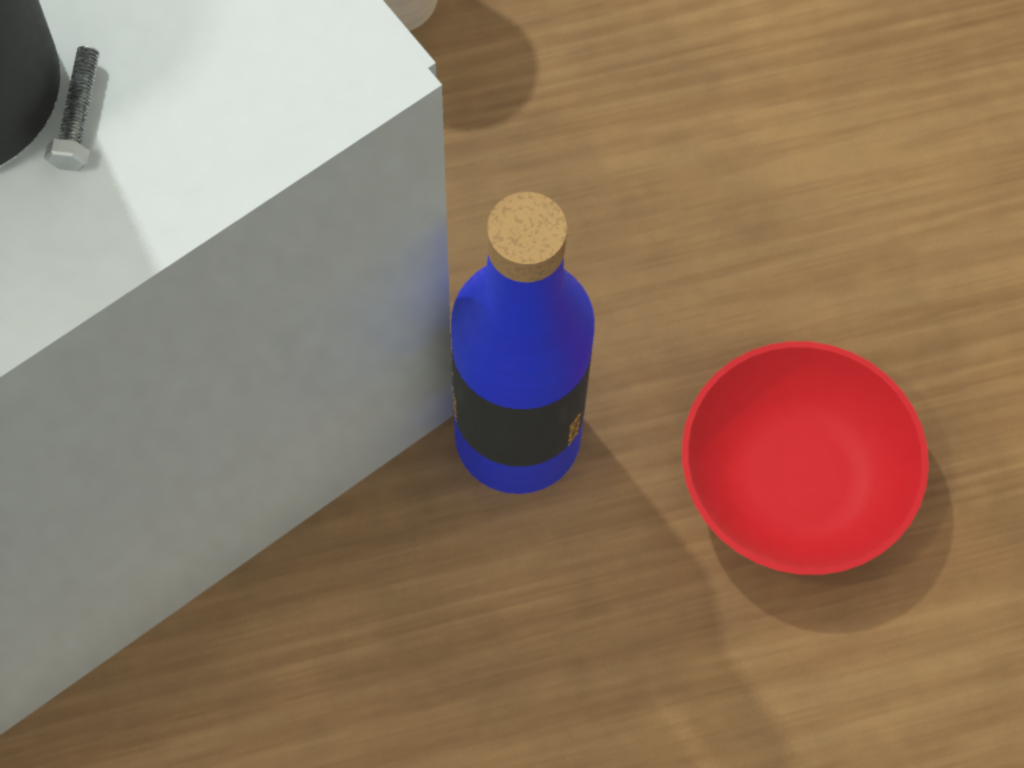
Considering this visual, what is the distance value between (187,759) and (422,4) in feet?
1.28

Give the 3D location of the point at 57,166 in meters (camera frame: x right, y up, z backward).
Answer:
(-0.150, 0.072, -0.726)

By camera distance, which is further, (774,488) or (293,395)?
(774,488)

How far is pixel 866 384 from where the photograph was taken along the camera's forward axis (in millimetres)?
1028

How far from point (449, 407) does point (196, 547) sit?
14.4 centimetres

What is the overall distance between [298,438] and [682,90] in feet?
1.00

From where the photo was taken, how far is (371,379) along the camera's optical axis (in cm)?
93.0

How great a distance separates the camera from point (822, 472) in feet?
3.39

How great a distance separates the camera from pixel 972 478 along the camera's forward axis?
3.400 feet

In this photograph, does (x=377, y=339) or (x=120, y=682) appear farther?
(x=120, y=682)

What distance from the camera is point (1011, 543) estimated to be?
3.363ft

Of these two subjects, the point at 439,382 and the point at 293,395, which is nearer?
the point at 293,395

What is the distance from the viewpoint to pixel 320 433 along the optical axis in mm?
942

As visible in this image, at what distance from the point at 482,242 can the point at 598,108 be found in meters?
0.09

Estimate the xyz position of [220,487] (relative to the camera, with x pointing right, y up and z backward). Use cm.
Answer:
(-12.2, -4.3, -91.5)

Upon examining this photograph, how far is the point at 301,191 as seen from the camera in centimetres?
73.7

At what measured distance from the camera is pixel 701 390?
1.02 metres

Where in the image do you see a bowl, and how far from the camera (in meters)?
(805, 458), 1.035 meters
